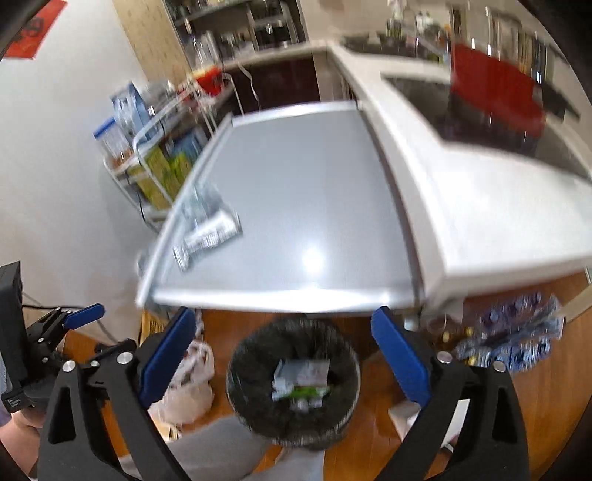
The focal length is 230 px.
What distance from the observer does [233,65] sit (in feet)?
3.357

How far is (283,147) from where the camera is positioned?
1.465 feet

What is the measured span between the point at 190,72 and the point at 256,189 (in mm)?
1403

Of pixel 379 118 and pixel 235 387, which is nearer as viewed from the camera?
pixel 379 118

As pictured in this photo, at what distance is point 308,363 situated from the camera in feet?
1.820

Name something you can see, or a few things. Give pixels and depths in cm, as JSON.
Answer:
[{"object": "black bin", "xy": [294, 385], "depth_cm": 52.8}, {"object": "grey tabletop", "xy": [315, 207], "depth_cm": 33.0}]

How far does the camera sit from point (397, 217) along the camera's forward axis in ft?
0.941

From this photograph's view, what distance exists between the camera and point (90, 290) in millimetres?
547

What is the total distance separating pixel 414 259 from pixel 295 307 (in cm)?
15.6

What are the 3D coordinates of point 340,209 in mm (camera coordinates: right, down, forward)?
(80, -57, 317)

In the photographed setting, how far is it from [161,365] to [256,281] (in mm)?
216

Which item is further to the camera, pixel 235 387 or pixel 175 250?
pixel 235 387

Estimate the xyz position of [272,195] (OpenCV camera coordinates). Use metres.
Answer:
(-0.020, -0.088, 0.365)

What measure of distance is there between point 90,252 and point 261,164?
2.108ft

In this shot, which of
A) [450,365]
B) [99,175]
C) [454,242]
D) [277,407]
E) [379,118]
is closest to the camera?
[450,365]

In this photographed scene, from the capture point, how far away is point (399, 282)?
9.36 inches

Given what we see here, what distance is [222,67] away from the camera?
102.1cm

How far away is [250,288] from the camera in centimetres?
28.0
